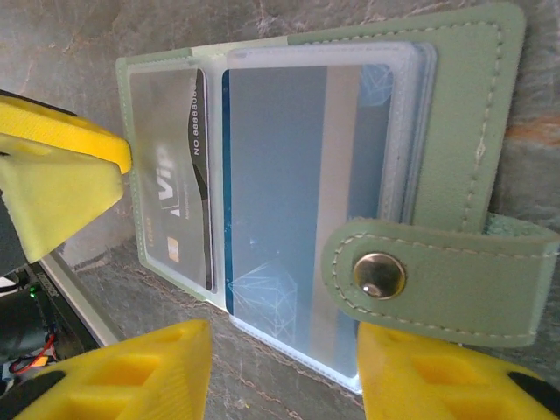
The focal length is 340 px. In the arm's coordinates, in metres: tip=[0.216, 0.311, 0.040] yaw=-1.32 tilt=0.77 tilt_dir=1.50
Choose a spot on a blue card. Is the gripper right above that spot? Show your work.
Blue card: pixel (297, 175)
Where the gripper would land: (313, 317)
Offset right in the image: about -0.004 m
Offset up in the image: about 0.042 m
Image right, in the arm's axes = (cos(yaw), sin(yaw)) = (cos(-1.32), sin(-1.32)) = (0.248, -0.969)
Image up, in the arm's axes = (-sin(yaw), cos(yaw)) = (0.969, 0.248)
Move = offset right * image right + offset up * image up = -0.004 * (0.248, -0.969) + 0.042 * (0.969, 0.248) = (0.040, 0.014) m
Goal = tip + move = (0.216, 0.311) + (0.040, 0.014) = (0.256, 0.325) m
Distance to move = sqrt(0.040^2 + 0.014^2) = 0.042 m
Lined up (within 0.02 m)? 0.042 >= 0.02, so no
